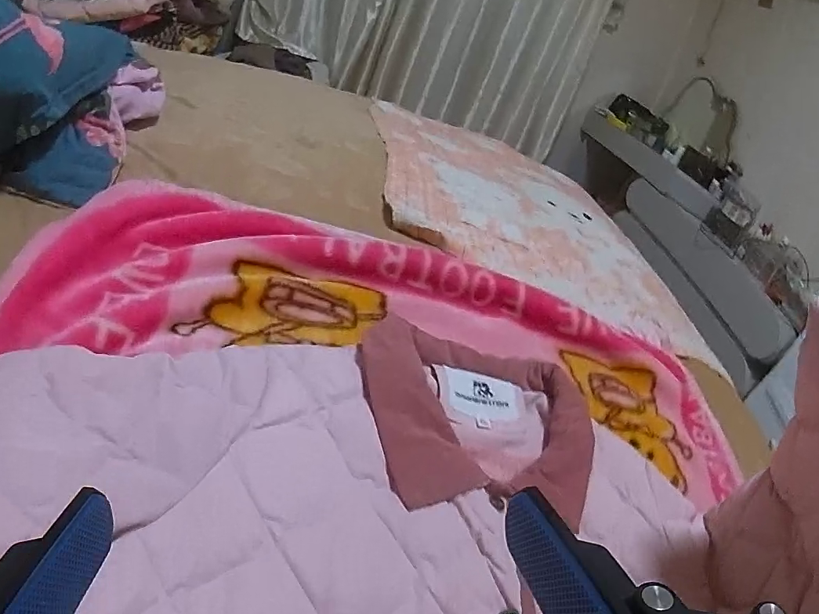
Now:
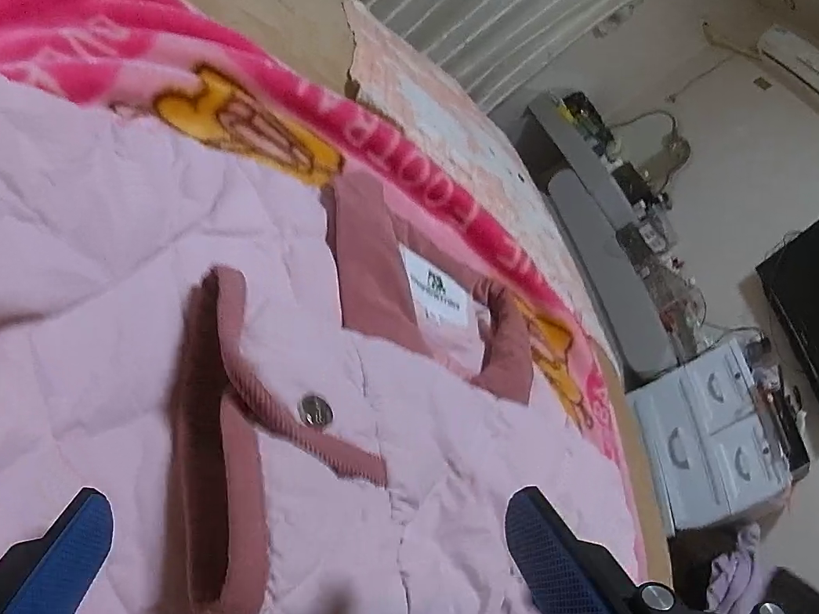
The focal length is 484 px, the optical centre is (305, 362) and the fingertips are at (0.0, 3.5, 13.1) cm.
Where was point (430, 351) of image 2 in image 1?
[476, 460]
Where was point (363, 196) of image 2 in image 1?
[388, 345]
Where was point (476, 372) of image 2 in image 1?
[535, 458]
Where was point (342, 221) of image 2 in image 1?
[371, 375]
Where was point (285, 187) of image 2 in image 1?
[321, 360]
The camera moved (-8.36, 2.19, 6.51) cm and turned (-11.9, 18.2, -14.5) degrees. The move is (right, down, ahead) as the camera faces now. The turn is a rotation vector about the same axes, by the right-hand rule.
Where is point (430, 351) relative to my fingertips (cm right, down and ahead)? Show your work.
In image 1: (476, 460)
Lens distortion: small
Corrected for the turn = (476, 460) rotated by (11.9, -18.2, 14.5) degrees = (299, 374)
Shift in x = 299 - 430 = -131 px
Pixels from centre = 299 - 305 = -6 px
Depth = (focal length * move right - pixels from centre * move ahead) / shift = (484 * (-8.36) - (-6) * 6.51) / (-131) = (-4046.24 - (-39.06)) / (-131) = -4007.18 / (-131) = 30.6 cm
Right of the camera ≈ 8.1 cm
Down from the camera ≈ -0.8 cm
From the fingertips = (right, down, depth) - fingertips = (8.1, -0.8, 30.6) - (0.0, 3.5, 13.1) = (8.1, -4.3, 17.5) cm
Is that point where the fingertips would close? no
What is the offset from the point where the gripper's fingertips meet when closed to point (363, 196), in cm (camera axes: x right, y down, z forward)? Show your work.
In image 1: (388, 345)
Lens distortion: small
Corrected for the turn = (388, 345) rotated by (11.9, -18.2, 14.5) degrees = (249, 245)
Shift in x = 249 - 363 = -114 px
Pixels from centre = 249 - 305 = -56 px
Depth = (focal length * move right - pixels from centre * move ahead) / shift = (484 * (-8.36) - (-56) * 6.51) / (-114) = (-4046.24 - (-364.56)) / (-114) = -3681.68 / (-114) = 32.3 cm
Right of the camera ≈ 4.1 cm
Down from the camera ≈ -11.7 cm
From the fingertips = (right, down, depth) - fingertips = (4.1, -11.7, 32.3) - (0.0, 3.5, 13.1) = (4.1, -15.2, 19.2) cm
Is that point where the fingertips would close? no
